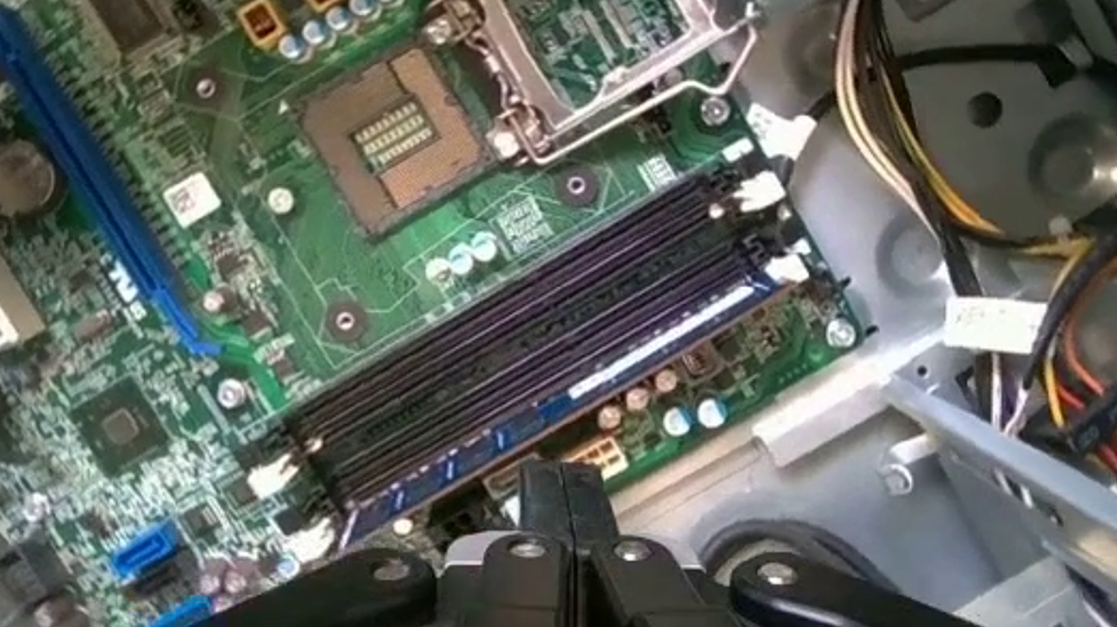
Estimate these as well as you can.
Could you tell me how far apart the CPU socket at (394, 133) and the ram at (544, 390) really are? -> Around 0.082 meters.
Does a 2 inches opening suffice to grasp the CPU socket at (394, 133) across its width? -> yes
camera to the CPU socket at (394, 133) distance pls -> Roughly 0.235 meters from the viewpoint.
